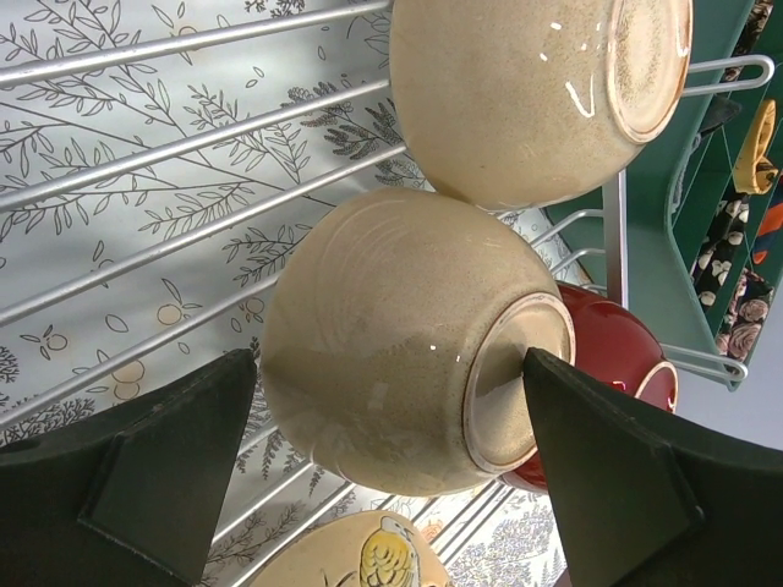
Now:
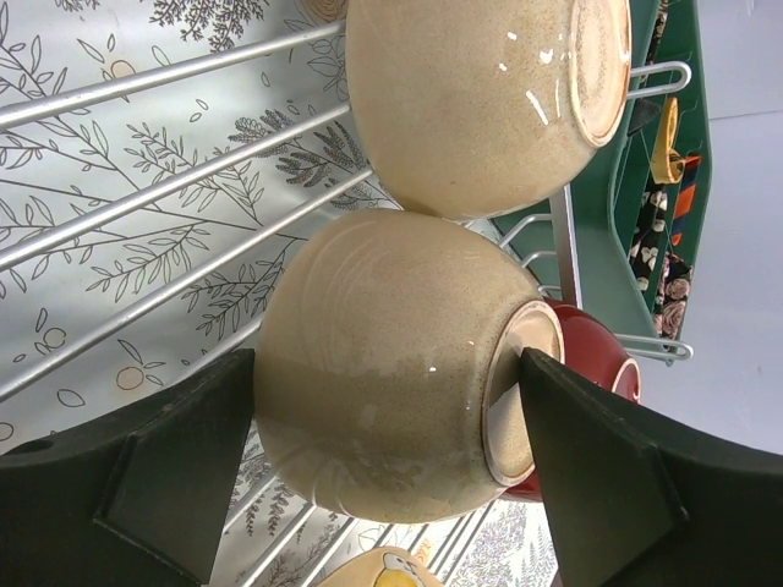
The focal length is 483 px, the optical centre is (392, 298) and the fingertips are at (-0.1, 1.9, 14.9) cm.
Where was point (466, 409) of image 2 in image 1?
[449, 390]
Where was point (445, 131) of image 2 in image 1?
[476, 113]
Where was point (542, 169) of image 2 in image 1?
[574, 160]
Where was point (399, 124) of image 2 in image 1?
[433, 104]
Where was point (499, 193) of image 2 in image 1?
[530, 182]
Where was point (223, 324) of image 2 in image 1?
[258, 278]
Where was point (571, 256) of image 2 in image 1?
[621, 256]
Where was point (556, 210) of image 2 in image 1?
[608, 207]
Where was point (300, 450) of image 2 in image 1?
[302, 409]
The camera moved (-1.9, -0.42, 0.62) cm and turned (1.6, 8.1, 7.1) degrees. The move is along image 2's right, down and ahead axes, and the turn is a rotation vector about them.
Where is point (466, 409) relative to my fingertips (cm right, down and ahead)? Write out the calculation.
Match in image 1: (449, 390)
Lens distortion: small
With the camera's turn undone = (449, 390) rotated by (-1.6, -8.1, -7.1) degrees = (392, 400)
Shift in x = 392 − 466 = -74 px
Pixels from centre = 392 − 392 = 0 px
Depth = (focal length × move right − pixels from centre × move ahead) ÷ shift = (483 × (-1.9) − 0 × 0.62) ÷ (-74) = (-917.7 − 0) ÷ (-74) = -917.7 ÷ (-74) = 12.4 cm
Right of the camera = (x − centre x) × depth ÷ focal length = (466 − 392) × 12.4 ÷ 483 = 1.9 cm
Down from the camera = (y − centre y) × depth ÷ focal length = (409 − 298) × 12.4 ÷ 483 = 2.8 cm
From the fingertips = (right, down, depth) − fingertips = (1.9, 2.8, 12.4) − (-0.1, 1.9, 14.9) = (2.0, 0.9, -2.5) cm
Between the fingers? maybe
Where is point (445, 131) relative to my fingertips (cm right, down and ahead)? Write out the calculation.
Match in image 1: (476, 113)
Lens distortion: small
With the camera's turn undone = (476, 113) rotated by (-1.6, -8.1, -7.1) degrees = (384, 126)
Shift in x = 384 − 445 = -61 px
Pixels from centre = 384 − 392 = -8 px
Depth = (focal length × move right − pixels from centre × move ahead) ÷ shift = (483 × (-1.9) − (-8) × 0.62) ÷ (-61) = (-917.7 − (-4.96)) ÷ (-61) = -912.74 ÷ (-61) = 15.0 cm
Right of the camera = (x − centre x) × depth ÷ focal length = (445 − 392) × 15.0 ÷ 483 = 1.6 cm
Down from the camera = (y − centre y) × depth ÷ focal length = (131 − 298) × 15.0 ÷ 483 = -5.2 cm
From the fingertips = (right, down, depth) − fingertips = (1.6, -5.2, 15.0) − (-0.1, 1.9, 14.9) = (1.7, -7.1, 0.1) cm
Between the fingers? no
